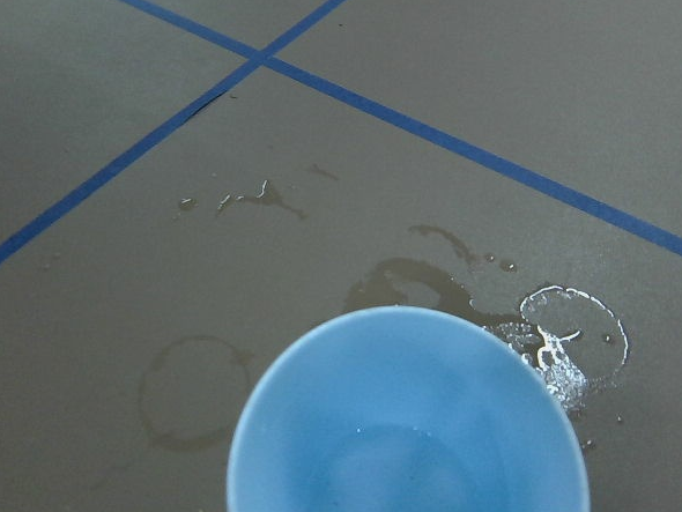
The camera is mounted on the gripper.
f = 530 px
Identify the one closer to the camera: point (546, 195) or point (624, 26).

point (546, 195)

Does point (209, 76) or point (228, 192) sit farther from the camera?

point (209, 76)

In this picture, how far from the camera is point (89, 479), in centimeters? A rough figure will do.

20 cm

How far is it from point (546, 195) over to point (624, 26), in centimeters? A rough figure will do.

16 cm

Quick one: depth of point (654, 99), in centimeters? A rough figure will do.

30 cm

